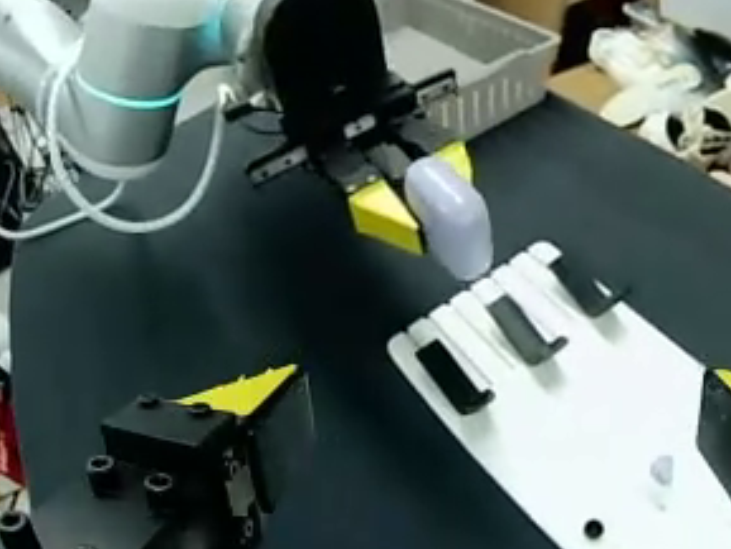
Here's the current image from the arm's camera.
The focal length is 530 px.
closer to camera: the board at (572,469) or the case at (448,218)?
The case.
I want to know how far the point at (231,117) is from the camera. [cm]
33.8 centimeters.
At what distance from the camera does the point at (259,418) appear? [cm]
9.6 centimeters.
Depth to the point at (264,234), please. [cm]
52.9 centimeters.
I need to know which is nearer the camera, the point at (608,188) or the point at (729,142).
The point at (608,188).
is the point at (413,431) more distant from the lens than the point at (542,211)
No.
